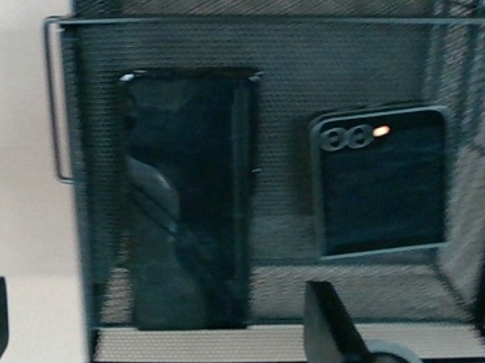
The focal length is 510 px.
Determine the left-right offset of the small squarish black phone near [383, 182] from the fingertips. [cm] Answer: The lateral offset of the small squarish black phone near [383, 182] from the gripper fingertips is 11 centimetres to the right.
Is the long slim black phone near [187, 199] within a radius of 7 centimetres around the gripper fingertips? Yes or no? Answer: no
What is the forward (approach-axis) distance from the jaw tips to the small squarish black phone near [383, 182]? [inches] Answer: Counting only the direction the gripper points, the small squarish black phone near [383, 182] is ahead of the jaw tips by 4 inches.
